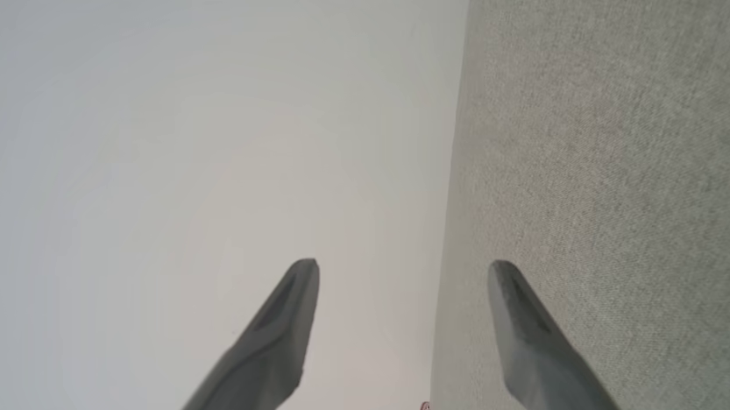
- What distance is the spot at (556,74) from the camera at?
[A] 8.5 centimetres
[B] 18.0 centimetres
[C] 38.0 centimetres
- [B] 18.0 centimetres
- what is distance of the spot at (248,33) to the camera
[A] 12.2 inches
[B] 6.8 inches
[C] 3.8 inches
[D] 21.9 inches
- [D] 21.9 inches
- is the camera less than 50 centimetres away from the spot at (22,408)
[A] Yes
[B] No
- [B] No
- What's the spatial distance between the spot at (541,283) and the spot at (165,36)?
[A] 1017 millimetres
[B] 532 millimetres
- [B] 532 millimetres
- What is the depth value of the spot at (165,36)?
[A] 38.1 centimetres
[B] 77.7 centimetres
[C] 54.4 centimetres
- [C] 54.4 centimetres
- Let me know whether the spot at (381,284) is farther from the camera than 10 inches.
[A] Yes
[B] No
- [A] Yes
